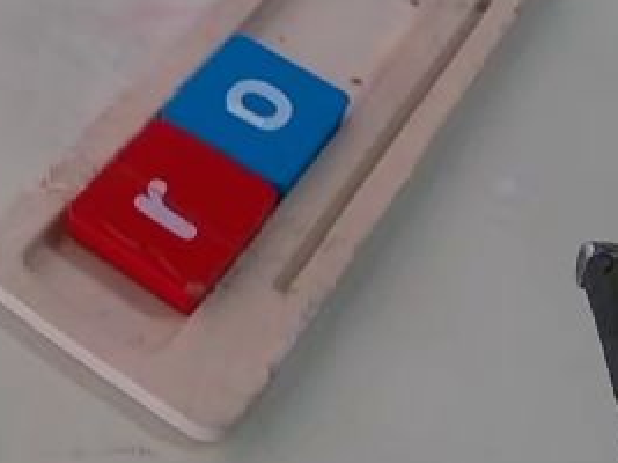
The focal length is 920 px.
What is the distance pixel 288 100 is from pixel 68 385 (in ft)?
0.254

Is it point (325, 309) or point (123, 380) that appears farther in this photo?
point (325, 309)

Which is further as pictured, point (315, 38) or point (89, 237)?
point (315, 38)

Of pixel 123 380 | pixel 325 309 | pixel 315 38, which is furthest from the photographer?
pixel 315 38

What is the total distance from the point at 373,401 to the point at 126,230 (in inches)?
2.27

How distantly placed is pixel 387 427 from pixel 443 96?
81mm

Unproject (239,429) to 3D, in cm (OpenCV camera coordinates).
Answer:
(-1.3, 3.7, 17.0)

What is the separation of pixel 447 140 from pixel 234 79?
0.174 ft

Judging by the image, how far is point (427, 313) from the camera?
0.192 meters

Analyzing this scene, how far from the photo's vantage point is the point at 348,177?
0.655ft

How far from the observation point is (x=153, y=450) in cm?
16.3

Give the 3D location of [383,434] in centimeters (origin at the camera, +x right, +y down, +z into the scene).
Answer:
(1.3, 3.8, 17.6)

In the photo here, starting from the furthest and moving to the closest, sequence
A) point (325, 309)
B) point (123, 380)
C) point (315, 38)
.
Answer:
1. point (315, 38)
2. point (325, 309)
3. point (123, 380)

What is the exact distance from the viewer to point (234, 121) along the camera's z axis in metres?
0.193

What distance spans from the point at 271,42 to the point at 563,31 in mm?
80

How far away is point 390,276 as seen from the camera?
0.195m

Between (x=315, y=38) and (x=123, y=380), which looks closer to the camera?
(x=123, y=380)

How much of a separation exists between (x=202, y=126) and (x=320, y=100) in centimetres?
2.8

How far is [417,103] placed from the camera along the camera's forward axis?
21.8 centimetres

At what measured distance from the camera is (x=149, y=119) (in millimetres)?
193

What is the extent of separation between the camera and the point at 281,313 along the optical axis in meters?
0.178

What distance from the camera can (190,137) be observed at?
0.189 m

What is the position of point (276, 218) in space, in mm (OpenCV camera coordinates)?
(-7, -3, 189)
